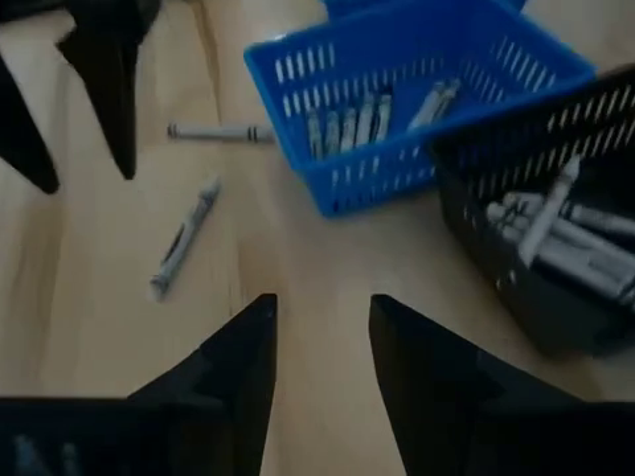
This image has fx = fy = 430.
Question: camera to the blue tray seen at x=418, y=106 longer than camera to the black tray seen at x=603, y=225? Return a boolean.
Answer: True

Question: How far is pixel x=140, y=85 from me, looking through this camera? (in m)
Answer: The depth is 0.348 m.

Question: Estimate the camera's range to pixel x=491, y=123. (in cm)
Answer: I'd estimate 20.2 cm.

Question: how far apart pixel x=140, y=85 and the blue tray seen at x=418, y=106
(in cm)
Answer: Somewhere around 22.6 cm.

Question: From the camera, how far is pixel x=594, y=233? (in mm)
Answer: That's 223 mm.

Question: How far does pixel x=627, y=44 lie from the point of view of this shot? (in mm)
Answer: It's roughly 307 mm from the lens.

